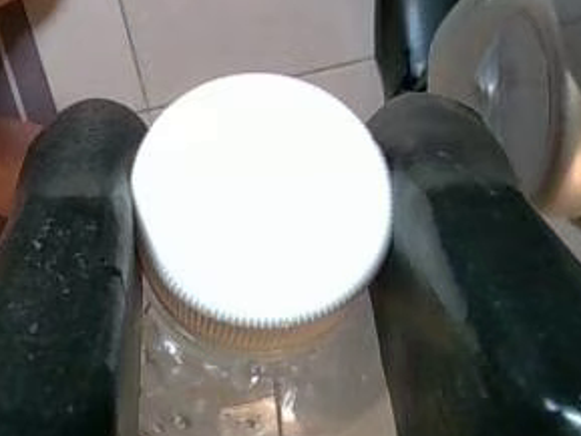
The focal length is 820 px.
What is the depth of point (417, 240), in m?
0.075
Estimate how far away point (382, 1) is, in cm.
60.4
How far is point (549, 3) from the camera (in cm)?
24.1
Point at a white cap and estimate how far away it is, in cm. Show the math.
Position in the image: (258, 177)
Edge pixels: (244, 74), (285, 344)
Size in the image = sqrt((285 - 244)^2 + (344 - 74)^2) = 273 px
Physical size: about 2.8 cm
Distance = focal length * physical size / size in the image = 820 * 2.8 / 273 = 8.4 cm
